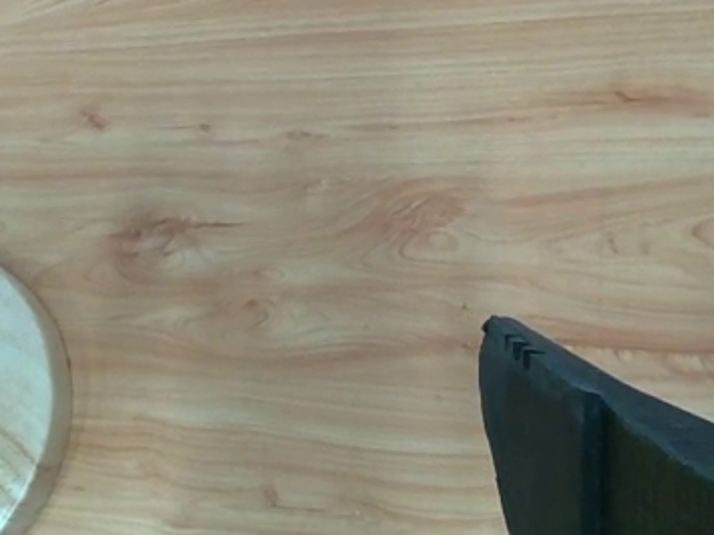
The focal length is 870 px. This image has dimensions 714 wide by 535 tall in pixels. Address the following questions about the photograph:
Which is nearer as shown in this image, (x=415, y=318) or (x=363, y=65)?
(x=415, y=318)

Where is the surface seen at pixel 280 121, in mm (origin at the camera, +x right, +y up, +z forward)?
(-36, 68, 397)

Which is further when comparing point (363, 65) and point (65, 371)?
point (363, 65)

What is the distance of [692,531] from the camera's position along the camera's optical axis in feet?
0.276

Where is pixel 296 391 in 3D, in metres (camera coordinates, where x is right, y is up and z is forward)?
(-0.026, -0.051, 0.361)

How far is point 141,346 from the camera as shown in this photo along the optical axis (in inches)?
14.61

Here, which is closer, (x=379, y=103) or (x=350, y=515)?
(x=350, y=515)

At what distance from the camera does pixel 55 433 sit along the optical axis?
349mm

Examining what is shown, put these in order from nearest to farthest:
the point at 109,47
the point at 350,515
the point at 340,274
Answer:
the point at 350,515 < the point at 340,274 < the point at 109,47

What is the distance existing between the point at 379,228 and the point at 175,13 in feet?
0.502

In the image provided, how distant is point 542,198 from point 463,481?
122 millimetres

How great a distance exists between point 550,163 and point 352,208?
8.6 cm

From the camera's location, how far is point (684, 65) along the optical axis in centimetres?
38.8

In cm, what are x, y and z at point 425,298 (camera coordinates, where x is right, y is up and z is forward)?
(2.7, -1.2, 36.8)

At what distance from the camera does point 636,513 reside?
9.5 centimetres

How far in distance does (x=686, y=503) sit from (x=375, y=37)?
0.346m

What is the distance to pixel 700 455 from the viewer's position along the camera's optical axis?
9.2cm

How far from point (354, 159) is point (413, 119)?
0.105 ft

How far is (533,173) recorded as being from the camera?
380mm

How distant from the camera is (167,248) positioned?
0.383 metres

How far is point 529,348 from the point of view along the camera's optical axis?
0.430 ft

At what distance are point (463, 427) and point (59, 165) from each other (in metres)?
0.220

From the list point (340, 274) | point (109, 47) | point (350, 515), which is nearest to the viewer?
point (350, 515)
